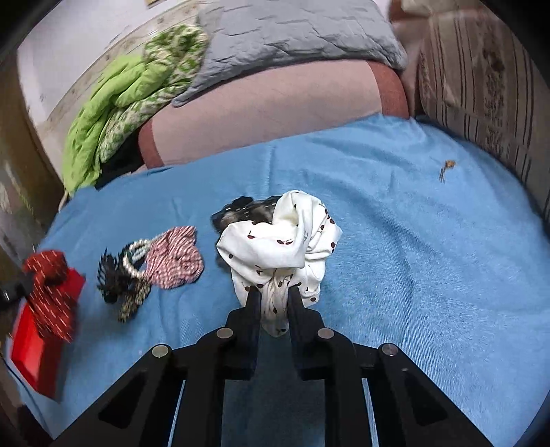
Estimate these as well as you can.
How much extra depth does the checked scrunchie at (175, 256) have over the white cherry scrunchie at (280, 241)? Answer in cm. 9.8 centimeters.
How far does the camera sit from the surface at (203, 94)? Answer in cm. 44.5 centimeters.
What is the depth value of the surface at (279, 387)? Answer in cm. 12.4 centimeters.
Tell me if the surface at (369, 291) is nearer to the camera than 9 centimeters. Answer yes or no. No.
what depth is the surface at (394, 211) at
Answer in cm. 20.9 centimeters.
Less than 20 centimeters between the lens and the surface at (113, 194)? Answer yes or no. No.
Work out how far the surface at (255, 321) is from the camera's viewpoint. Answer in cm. 8.6 centimeters.
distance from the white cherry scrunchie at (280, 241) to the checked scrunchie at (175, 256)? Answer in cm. 15.0 centimeters.
